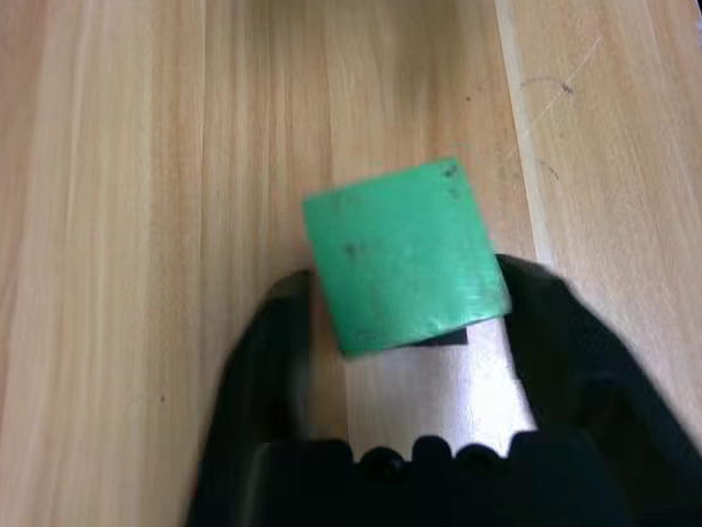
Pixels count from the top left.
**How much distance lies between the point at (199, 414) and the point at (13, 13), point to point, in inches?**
Around 8.8 inches

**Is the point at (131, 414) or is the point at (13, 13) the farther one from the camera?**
The point at (13, 13)

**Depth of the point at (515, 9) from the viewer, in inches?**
Around 8.5 inches

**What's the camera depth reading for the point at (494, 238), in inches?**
Around 7.5 inches

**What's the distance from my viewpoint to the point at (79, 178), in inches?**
Around 8.1 inches

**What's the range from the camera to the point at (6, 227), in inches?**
Around 7.9 inches

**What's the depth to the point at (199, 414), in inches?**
Around 7.0 inches

